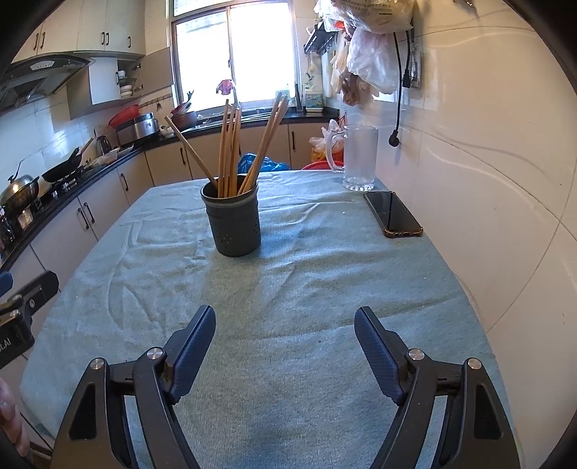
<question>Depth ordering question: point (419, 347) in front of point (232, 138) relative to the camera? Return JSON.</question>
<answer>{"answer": true}</answer>
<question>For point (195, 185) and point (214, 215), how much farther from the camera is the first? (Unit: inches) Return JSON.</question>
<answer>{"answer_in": 11.5}</answer>
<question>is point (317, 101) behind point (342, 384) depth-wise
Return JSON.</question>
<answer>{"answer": true}</answer>
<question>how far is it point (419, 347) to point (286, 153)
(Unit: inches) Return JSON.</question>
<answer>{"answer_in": 56.9}</answer>
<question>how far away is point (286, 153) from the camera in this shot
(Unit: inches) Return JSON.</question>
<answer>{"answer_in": 55.7}</answer>
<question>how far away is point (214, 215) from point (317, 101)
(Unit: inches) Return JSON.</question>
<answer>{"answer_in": 67.4}</answer>
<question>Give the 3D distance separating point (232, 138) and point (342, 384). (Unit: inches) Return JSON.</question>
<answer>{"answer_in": 13.5}</answer>
